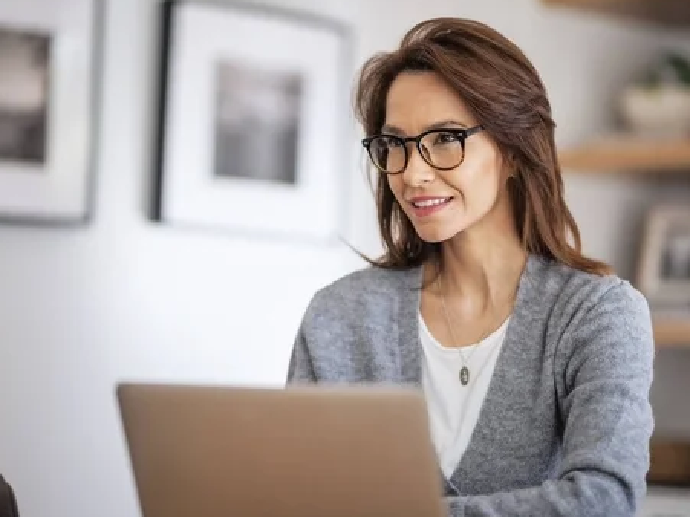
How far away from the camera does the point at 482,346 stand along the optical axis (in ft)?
6.68

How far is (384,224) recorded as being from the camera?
220 centimetres

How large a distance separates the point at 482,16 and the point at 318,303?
1.87 m

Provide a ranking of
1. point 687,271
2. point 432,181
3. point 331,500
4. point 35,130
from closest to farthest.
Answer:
point 331,500, point 432,181, point 35,130, point 687,271

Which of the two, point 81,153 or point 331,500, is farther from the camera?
point 81,153

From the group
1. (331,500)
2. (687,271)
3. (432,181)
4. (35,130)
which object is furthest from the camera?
(687,271)

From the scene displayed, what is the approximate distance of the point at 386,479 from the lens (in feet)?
4.03

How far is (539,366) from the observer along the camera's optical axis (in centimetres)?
196

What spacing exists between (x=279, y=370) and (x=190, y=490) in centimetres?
227

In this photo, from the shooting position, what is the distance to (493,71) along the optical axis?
78.0 inches

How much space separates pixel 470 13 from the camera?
3.84 meters

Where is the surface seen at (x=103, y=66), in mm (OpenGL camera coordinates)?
(-546, 434, -3279)

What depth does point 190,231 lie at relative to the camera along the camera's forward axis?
3.42 m

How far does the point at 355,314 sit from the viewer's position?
213 cm

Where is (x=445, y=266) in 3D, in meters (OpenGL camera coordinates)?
(0.15, -0.01, -2.15)

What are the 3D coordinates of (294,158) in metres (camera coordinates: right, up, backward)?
(-0.12, 0.25, -3.58)

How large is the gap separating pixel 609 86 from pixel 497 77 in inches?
85.6

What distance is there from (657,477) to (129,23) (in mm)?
1749

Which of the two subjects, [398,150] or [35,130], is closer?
[398,150]

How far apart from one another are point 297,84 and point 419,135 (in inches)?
64.1

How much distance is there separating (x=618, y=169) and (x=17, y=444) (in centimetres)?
172

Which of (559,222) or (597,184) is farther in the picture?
(597,184)

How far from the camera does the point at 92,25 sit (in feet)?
10.7
